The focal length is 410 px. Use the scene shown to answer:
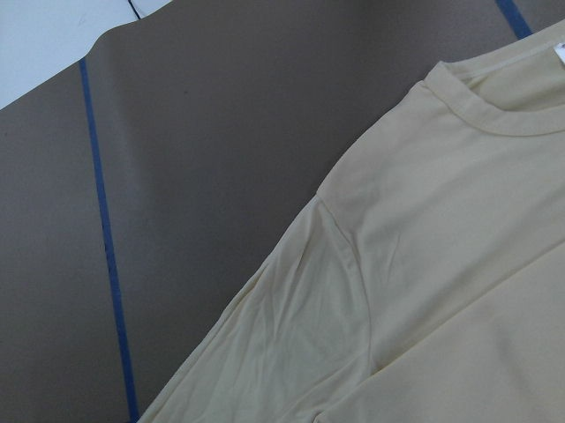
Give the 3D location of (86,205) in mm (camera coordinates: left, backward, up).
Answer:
(205, -426, 5)

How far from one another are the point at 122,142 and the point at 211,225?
0.483ft

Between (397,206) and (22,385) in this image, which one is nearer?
(397,206)

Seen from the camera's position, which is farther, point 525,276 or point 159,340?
point 159,340

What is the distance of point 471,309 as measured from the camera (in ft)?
0.89

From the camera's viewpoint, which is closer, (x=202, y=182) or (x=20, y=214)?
(x=202, y=182)

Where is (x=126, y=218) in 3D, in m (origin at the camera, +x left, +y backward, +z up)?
(0.154, -0.402, -0.009)

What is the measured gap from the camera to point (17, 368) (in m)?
0.41

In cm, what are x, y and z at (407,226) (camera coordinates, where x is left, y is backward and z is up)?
(-9.1, -29.9, -1.2)

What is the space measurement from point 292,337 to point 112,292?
187 mm

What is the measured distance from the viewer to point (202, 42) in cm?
41.3

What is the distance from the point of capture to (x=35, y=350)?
16.19 inches

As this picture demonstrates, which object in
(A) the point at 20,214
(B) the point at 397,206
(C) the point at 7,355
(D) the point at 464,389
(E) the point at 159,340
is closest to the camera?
(D) the point at 464,389

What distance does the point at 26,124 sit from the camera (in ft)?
1.61

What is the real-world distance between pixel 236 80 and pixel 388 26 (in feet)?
0.47

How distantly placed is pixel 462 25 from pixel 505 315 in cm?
21.8

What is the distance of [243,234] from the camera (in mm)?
350

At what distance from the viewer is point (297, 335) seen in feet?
1.02

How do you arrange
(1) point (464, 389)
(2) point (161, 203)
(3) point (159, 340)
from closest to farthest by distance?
1. (1) point (464, 389)
2. (3) point (159, 340)
3. (2) point (161, 203)

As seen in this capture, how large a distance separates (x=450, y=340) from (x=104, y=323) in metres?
0.30

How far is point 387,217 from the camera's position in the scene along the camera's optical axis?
1.005 feet

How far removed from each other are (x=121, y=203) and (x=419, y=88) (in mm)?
296

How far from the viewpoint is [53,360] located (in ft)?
1.31
